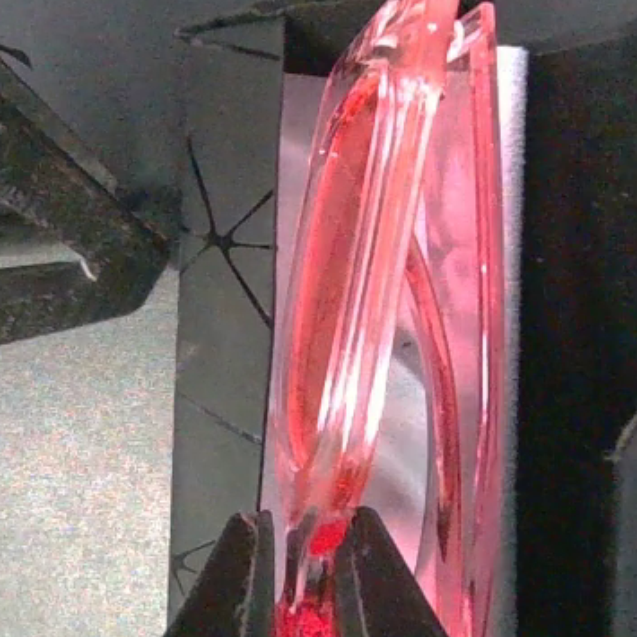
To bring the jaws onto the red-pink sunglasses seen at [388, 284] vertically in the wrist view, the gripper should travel 3.4 cm up.
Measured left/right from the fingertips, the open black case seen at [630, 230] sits 5.5 cm to the right.
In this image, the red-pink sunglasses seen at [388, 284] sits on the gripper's right.
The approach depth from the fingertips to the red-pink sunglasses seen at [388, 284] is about 1.2 cm.
